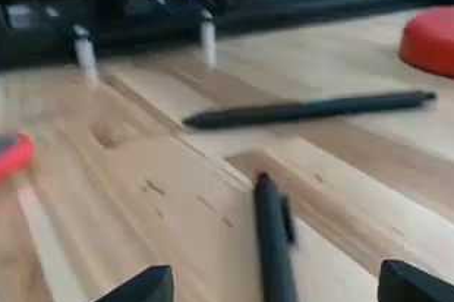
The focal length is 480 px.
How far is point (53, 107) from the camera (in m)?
0.284
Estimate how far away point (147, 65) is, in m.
0.361
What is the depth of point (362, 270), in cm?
14.8
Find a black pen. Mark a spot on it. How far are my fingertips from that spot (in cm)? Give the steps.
Where the fingertips would meet: pixel (283, 279), depth ≈ 10.9 cm
Black pen: pixel (284, 112), depth ≈ 25.7 cm
Forward = object depth - fingertip depth = 25.7 - 10.9 = 14.8 cm
Right of the fingertips ≈ 1.5 cm
Down from the fingertips ≈ -6.5 cm
Total distance = √(forward² + right² + down²) = √(14.8² + 1.5² + (-6.5)²) = 16.2 cm
